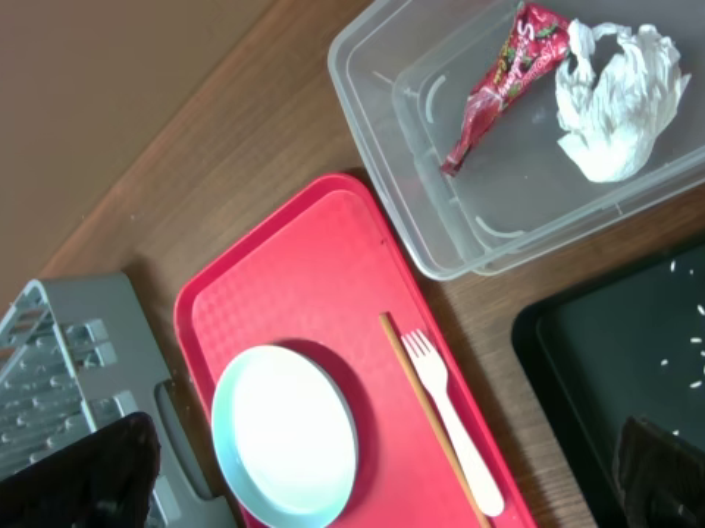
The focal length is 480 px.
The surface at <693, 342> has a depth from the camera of 30 cm.
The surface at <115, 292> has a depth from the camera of 62 cm.
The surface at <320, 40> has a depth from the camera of 46 cm.
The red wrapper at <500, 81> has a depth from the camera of 35 cm.
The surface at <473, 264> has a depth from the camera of 29 cm.
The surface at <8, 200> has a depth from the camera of 60 cm.
